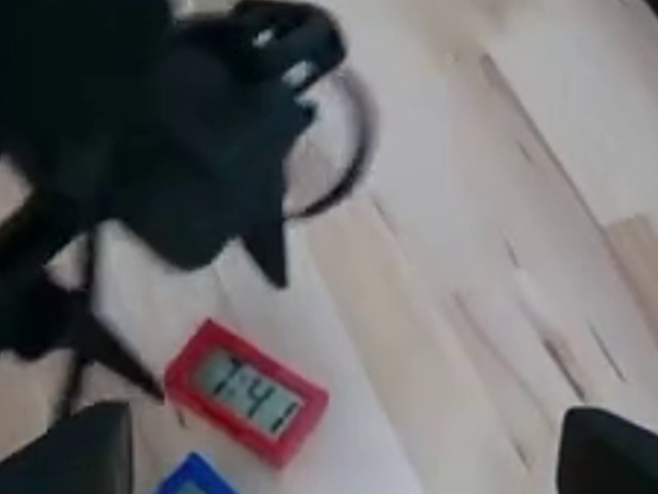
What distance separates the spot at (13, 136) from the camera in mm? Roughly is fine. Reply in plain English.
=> It's roughly 249 mm from the lens.
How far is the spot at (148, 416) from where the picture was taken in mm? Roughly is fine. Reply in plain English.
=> I'd say 394 mm.
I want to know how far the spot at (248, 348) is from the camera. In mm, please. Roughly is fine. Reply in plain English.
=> It's roughly 401 mm from the lens.
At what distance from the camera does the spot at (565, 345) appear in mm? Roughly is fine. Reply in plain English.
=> I'd say 423 mm.
